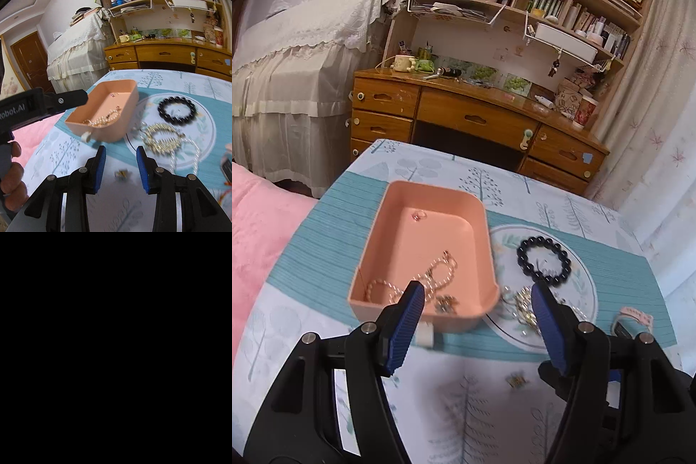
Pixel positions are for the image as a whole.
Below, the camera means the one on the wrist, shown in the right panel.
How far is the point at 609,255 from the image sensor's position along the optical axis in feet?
1.184

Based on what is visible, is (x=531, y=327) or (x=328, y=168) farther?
(x=328, y=168)

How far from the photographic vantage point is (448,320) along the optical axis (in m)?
0.176

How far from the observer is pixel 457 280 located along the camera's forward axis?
250 millimetres

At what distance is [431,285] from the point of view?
0.764ft

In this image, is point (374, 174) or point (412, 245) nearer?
point (412, 245)

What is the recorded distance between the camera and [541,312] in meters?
0.094

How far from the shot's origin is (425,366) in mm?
176

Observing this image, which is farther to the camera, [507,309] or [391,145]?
[391,145]

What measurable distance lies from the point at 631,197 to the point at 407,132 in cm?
93.7

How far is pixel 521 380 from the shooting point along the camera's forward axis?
18.2 centimetres

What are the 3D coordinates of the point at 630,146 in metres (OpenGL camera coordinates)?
(0.668, 0.342, -0.648)

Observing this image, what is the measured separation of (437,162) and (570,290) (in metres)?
0.330

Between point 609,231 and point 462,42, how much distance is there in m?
1.296

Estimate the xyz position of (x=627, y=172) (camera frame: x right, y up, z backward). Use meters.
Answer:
(0.633, 0.229, -0.659)

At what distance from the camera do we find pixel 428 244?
276mm

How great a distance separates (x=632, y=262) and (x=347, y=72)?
1303 mm
